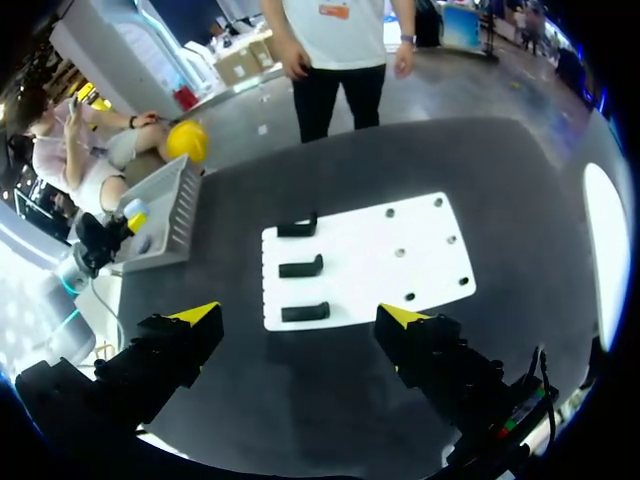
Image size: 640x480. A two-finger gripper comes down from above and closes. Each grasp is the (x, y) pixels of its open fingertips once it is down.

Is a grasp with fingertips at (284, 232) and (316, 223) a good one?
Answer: No

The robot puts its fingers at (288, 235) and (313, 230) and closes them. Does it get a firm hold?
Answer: No

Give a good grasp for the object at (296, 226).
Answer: [[299, 220], [302, 245]]

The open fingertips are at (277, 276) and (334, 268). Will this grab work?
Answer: Yes

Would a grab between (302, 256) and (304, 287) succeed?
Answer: Yes

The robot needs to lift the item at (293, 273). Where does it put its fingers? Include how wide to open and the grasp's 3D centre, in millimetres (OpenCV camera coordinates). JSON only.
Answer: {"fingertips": [[303, 257], [306, 285]], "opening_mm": 41, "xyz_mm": [-3, 52, 285]}

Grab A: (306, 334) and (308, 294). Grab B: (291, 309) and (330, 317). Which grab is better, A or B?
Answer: A

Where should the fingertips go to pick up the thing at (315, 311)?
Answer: [[307, 299], [309, 329]]

